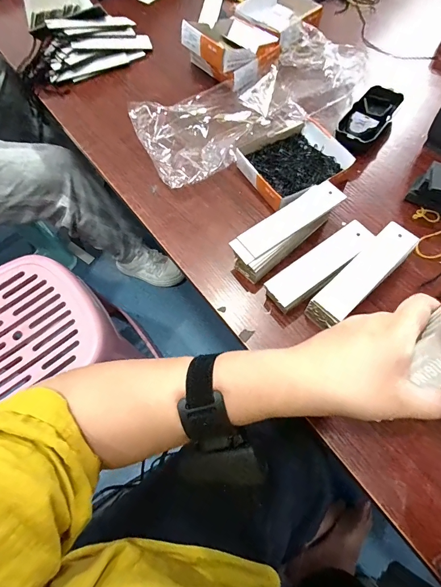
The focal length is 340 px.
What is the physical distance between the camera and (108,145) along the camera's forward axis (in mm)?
477

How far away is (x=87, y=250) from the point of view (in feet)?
4.01

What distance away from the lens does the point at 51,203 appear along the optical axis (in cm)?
83.5

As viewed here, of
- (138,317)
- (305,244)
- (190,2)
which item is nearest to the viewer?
(305,244)

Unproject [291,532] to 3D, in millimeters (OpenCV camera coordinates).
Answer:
(85, 285, 399)

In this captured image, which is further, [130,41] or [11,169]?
[11,169]

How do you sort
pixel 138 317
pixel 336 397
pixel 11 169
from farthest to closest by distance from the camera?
pixel 138 317, pixel 11 169, pixel 336 397

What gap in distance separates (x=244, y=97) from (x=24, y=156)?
0.54 metres

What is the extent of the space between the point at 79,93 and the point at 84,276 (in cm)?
82.6

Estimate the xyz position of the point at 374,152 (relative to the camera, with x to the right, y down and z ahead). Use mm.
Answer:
(203, -186, 443)

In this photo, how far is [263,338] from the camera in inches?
13.61

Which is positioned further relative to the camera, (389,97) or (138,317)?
(138,317)

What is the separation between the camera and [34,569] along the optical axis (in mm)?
171

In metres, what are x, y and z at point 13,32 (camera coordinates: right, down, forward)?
(-0.413, -0.520, 0.668)

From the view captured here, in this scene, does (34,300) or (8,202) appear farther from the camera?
(8,202)

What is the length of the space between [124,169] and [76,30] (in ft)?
0.91

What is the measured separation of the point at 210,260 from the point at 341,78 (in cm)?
30.2

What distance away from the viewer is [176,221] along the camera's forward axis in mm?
416

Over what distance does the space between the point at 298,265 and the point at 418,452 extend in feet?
0.65

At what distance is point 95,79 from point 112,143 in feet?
0.55

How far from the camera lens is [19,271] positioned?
69.5 centimetres

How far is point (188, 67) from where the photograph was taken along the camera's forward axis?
1.840ft

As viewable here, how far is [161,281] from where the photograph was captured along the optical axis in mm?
1196
